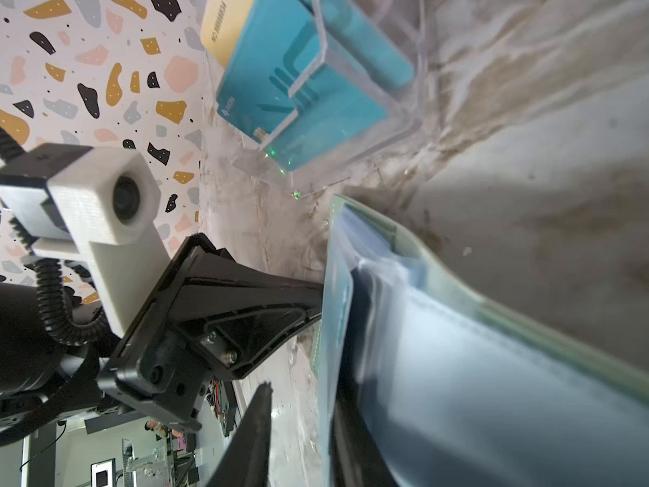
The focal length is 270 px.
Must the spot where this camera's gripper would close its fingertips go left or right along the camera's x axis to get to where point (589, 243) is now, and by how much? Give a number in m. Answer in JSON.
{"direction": "right", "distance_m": 0.070}

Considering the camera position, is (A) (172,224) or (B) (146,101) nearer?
(B) (146,101)

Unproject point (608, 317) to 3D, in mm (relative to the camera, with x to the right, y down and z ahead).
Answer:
(62, 15, 66)

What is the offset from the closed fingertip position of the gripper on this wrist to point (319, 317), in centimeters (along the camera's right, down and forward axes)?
(0.6, -1.2, 5.3)

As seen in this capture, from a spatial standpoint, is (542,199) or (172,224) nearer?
(542,199)

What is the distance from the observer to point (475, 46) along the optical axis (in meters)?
0.087

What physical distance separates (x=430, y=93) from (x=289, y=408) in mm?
207

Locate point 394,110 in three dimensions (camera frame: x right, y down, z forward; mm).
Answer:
(25, -45, 101)

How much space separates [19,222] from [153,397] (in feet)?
0.302

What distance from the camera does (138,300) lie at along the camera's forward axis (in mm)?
142

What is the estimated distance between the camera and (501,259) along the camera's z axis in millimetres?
84

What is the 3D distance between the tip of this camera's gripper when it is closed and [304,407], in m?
0.107

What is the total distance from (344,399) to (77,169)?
0.404 ft

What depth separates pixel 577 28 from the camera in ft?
0.225

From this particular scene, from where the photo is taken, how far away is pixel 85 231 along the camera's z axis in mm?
100

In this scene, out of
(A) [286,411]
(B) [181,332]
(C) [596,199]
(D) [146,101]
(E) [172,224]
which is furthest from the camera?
(E) [172,224]

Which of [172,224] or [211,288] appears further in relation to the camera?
[172,224]

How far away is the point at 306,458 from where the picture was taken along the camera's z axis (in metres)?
0.187

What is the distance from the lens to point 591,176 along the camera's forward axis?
0.222 feet

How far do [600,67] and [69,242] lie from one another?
0.178 metres

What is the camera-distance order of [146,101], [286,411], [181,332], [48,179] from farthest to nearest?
[146,101], [286,411], [181,332], [48,179]

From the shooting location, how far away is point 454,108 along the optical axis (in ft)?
0.305

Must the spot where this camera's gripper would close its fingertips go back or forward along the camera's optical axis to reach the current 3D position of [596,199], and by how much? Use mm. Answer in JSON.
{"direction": "back", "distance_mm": 27}

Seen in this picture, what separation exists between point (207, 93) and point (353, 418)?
18.73 inches

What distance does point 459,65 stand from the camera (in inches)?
3.58

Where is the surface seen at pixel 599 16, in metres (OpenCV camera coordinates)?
(0.060, -0.047, 0.066)

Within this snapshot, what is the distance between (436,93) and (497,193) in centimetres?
3.9
